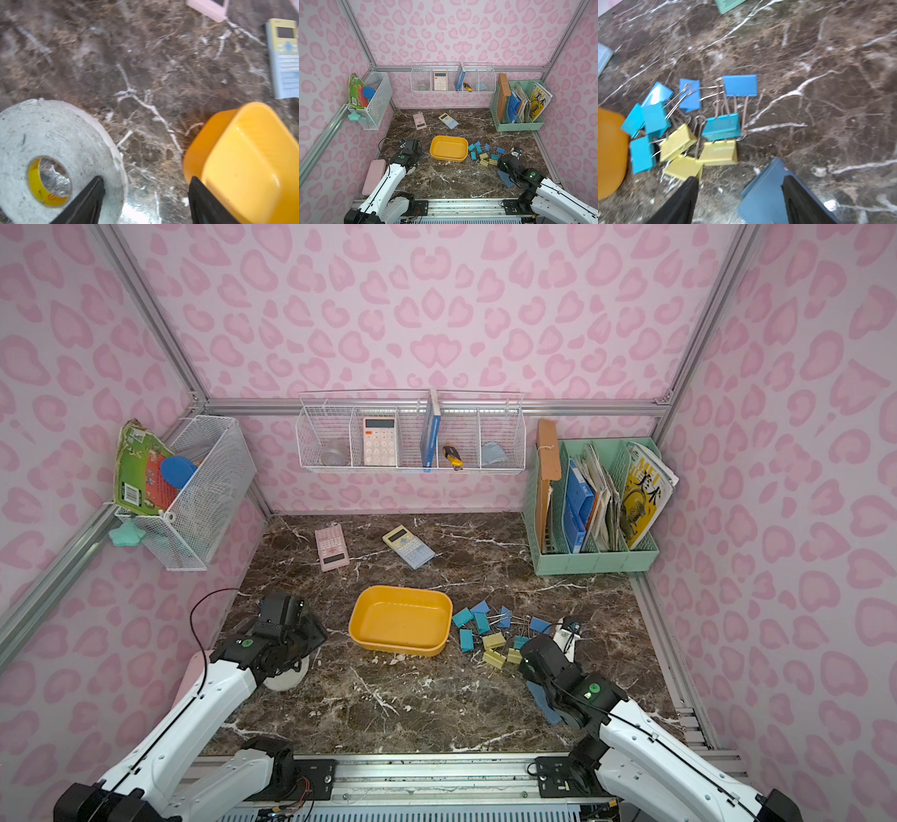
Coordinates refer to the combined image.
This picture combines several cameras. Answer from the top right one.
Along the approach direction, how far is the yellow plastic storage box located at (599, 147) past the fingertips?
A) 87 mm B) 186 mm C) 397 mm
A) 87 mm
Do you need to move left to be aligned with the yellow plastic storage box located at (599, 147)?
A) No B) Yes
B) Yes
